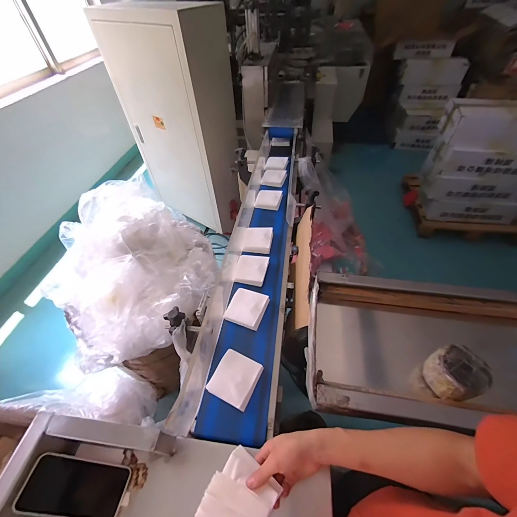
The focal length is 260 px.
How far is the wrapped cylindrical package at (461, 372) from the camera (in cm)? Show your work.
Opposite edges: (421, 374), (491, 374)
True size ≈ 13.5 cm
Apparent size = 491 − 421 = 70 px
Distance from the camera = focal length × true size ÷ apparent size = 260 × 13.5 ÷ 70 = 50.1 cm
